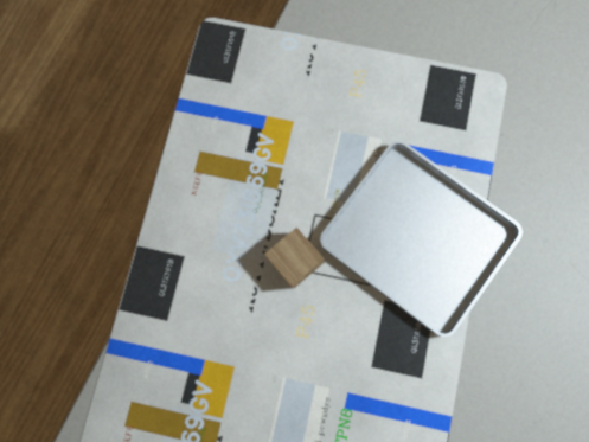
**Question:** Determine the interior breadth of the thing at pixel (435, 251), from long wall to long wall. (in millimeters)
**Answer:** approx. 106 mm

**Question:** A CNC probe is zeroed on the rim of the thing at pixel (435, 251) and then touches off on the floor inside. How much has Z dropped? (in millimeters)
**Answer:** approx. 14 mm

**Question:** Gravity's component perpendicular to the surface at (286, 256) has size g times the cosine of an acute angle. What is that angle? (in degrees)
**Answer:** approx. 0 deg

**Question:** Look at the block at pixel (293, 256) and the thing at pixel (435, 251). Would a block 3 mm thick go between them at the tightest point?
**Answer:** yes

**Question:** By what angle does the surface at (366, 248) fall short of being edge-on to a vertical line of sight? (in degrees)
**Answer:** approx. 90 deg

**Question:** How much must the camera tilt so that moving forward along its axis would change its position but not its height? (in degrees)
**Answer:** approx. 80 deg

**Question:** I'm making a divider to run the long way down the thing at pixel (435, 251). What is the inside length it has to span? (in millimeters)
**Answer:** approx. 124 mm

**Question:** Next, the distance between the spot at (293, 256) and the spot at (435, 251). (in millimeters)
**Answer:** approx. 118 mm

